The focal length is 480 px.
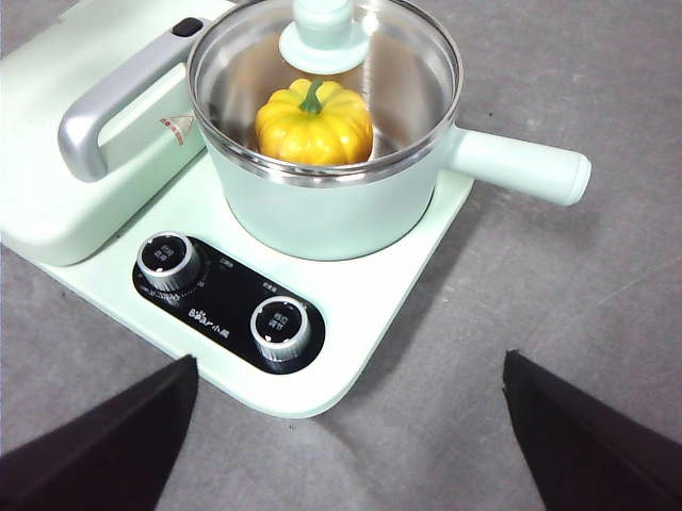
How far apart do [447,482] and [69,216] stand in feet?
0.932

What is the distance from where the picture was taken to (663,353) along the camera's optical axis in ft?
1.130

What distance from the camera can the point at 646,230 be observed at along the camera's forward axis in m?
0.398

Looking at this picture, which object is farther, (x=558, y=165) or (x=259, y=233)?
(x=259, y=233)

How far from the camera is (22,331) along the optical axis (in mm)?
346

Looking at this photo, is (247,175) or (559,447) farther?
(247,175)

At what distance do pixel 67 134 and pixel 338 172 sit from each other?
0.548ft

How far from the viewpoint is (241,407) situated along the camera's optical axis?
0.322 meters

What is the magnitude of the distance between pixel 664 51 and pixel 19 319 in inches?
25.80

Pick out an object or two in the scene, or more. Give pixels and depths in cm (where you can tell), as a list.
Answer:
- round clear glass lid (325,86)
- small glossy yellow-orange ribbed pumpkin (314,121): 31.3 cm

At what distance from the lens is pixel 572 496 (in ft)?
0.299

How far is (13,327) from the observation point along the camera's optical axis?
347 mm

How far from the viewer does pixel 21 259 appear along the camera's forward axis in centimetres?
37.5

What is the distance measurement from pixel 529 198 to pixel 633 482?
1.204 feet

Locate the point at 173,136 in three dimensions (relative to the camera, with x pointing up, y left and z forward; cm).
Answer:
(8.1, 12.1, 33.2)

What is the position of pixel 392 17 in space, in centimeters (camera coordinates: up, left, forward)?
(15.3, -2.8, 31.2)

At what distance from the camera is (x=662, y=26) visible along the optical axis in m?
0.537
